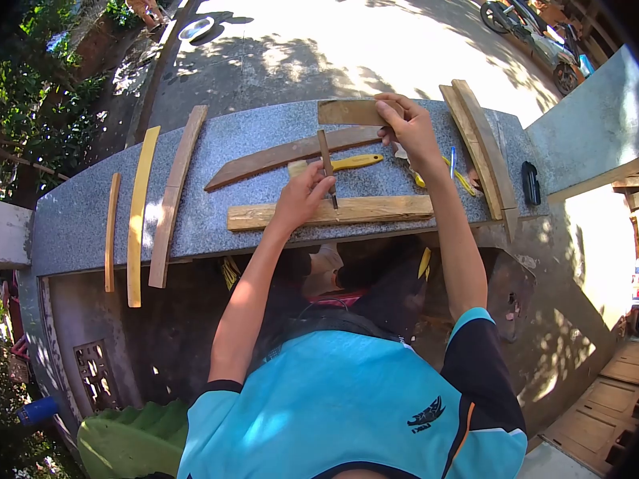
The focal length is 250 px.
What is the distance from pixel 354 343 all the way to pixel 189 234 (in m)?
0.365

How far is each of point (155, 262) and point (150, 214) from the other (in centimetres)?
11.8

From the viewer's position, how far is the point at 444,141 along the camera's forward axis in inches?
18.43

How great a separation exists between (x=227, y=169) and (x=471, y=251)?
17.27 inches

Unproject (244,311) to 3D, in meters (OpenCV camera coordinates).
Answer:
(-0.101, 0.097, 0.311)

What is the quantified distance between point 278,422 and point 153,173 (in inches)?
21.53

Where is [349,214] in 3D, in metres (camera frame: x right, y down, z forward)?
(0.052, -0.043, 0.416)

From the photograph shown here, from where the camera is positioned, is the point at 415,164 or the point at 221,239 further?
the point at 221,239

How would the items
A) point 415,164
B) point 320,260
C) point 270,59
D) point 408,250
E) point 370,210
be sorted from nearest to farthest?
1. point 415,164
2. point 370,210
3. point 408,250
4. point 320,260
5. point 270,59

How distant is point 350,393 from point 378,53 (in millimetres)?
2312

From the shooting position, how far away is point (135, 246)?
0.429 m

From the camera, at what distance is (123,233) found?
43.7 centimetres

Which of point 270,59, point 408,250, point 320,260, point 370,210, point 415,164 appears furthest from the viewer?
point 270,59

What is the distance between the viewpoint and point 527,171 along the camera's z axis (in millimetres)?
470

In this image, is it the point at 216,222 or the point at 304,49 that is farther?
the point at 304,49

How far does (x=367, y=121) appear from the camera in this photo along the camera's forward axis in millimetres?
323

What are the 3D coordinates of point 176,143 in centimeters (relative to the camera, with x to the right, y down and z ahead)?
(-32.5, -22.6, 46.5)

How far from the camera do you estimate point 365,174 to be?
451 mm

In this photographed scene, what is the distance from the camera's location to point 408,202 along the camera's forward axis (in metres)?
0.416

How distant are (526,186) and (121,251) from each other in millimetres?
1018

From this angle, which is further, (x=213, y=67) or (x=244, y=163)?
(x=213, y=67)

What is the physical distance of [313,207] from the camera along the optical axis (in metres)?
0.381

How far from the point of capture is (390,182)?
0.451m
